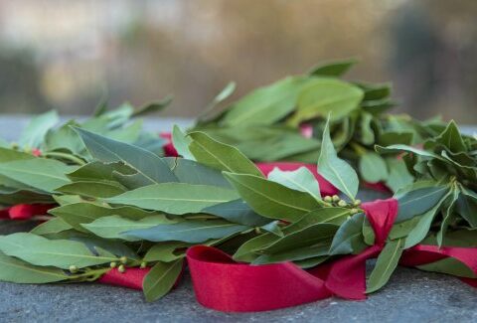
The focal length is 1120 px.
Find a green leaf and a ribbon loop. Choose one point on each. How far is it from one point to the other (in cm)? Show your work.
Green leaf: at (175, 197), depth ≈ 66.0 cm
Ribbon loop: at (249, 283), depth ≈ 63.3 cm
Difference across the image ≈ 6.5 cm
Depth difference = 66.0 - 63.3 = 2.7 cm
Distance = sqrt(difference across the image^2 + depth difference^2) = sqrt(6.5^2 + 2.7^2) = 7.0 cm
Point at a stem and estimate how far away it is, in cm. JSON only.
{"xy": [66, 157], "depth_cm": 80.1}
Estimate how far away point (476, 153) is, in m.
0.715
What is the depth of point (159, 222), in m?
0.669
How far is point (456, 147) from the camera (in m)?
0.712
